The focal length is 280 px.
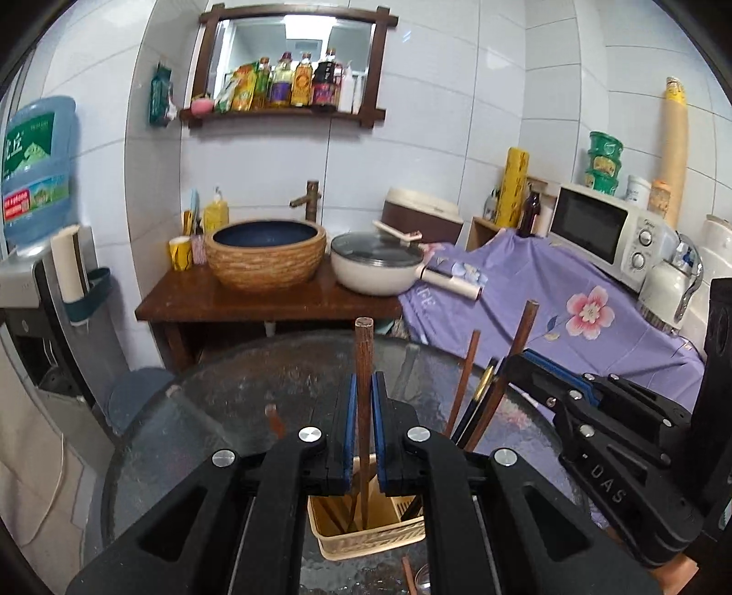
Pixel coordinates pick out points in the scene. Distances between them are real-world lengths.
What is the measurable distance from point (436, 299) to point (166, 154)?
1048 mm

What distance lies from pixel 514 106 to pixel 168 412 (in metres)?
1.672

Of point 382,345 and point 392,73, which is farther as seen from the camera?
point 392,73

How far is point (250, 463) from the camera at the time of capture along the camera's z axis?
0.228 ft

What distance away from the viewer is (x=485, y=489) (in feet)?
0.199

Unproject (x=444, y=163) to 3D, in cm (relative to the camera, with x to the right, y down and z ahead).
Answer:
(34.3, -62.3, 106.1)

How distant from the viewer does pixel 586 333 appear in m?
0.610

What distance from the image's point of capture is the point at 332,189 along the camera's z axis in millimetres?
1034

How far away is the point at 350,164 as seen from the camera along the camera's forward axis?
0.996 metres

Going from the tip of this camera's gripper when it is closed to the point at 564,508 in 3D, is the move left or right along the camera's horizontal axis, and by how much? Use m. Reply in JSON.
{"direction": "right", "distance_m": 0.048}

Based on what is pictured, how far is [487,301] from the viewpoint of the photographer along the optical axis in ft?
2.508

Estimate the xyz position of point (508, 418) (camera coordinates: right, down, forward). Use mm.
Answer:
(274, 211, 457)

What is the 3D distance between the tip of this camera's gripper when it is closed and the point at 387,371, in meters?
0.438

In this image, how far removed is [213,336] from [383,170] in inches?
36.16

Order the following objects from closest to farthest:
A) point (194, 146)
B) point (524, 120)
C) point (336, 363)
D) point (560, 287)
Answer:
point (336, 363), point (560, 287), point (194, 146), point (524, 120)

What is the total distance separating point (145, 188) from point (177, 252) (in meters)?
0.277

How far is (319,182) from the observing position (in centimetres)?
100.9

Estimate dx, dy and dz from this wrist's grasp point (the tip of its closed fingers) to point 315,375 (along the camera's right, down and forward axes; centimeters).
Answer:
(-9.5, 9.5, 39.2)

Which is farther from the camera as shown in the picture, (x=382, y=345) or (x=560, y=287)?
(x=560, y=287)

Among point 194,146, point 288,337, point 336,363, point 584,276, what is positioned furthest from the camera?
point 194,146

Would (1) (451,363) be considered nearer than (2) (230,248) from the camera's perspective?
Yes

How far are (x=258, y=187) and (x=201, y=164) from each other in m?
0.263

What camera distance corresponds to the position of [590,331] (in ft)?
1.973

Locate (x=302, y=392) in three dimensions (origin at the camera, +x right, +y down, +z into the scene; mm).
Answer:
(-113, 152, 480)

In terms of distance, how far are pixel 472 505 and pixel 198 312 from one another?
78.3 cm

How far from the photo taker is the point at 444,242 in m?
0.982

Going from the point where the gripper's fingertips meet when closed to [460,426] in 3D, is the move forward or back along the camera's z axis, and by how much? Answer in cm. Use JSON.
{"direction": "forward", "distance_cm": 9.6}
